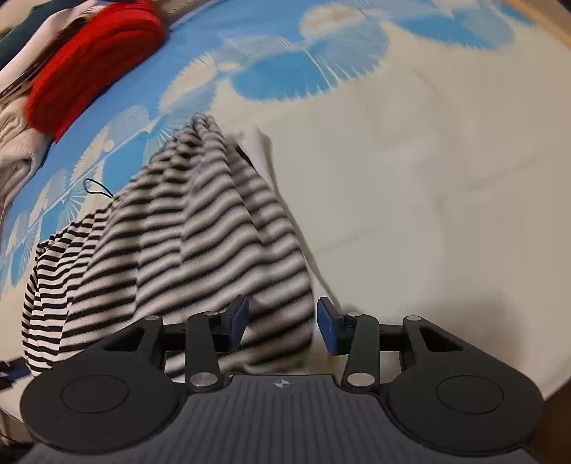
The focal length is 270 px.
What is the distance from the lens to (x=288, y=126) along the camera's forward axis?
285mm

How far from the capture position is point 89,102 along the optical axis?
25.94 inches

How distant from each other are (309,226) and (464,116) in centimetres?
20.8

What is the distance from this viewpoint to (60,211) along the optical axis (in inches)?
18.00

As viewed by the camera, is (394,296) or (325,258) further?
(325,258)

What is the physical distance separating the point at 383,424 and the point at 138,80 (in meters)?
0.819

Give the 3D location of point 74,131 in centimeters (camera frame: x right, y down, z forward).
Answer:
(-69.9, -36.8, 63.5)

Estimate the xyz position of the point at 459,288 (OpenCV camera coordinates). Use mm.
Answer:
(132, 36, 169)

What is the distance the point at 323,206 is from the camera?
0.767 feet

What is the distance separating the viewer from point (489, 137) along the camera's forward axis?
0.646 feet

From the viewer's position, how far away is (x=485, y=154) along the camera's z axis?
194 millimetres

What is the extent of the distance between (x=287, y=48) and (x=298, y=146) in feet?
0.774

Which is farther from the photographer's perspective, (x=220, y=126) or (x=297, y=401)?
(x=220, y=126)

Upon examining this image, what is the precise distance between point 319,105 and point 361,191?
130 millimetres

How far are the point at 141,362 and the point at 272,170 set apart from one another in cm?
23.5

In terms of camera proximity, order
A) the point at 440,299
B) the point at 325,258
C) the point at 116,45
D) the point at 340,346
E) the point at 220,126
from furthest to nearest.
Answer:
the point at 116,45
the point at 220,126
the point at 325,258
the point at 440,299
the point at 340,346

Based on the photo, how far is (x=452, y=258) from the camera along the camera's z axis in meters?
0.178

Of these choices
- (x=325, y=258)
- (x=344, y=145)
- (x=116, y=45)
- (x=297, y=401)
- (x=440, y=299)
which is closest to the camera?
(x=297, y=401)

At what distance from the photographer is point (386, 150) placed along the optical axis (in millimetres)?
232

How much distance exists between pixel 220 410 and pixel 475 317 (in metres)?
0.191

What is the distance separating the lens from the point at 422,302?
176 millimetres

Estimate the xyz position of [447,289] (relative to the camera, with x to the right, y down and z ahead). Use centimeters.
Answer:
(12.3, 3.6, 17.2)

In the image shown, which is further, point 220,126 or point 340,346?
point 220,126
